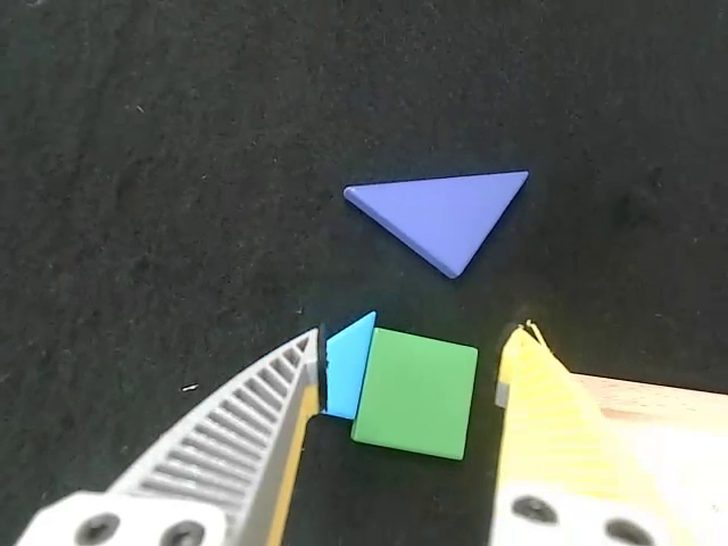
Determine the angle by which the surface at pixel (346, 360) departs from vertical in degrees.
89
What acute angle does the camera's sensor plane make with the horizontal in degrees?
14
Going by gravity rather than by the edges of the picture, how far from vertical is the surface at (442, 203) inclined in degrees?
89
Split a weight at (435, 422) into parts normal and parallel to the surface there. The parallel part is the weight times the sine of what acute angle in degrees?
1
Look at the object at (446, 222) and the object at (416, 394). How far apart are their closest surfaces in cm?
2
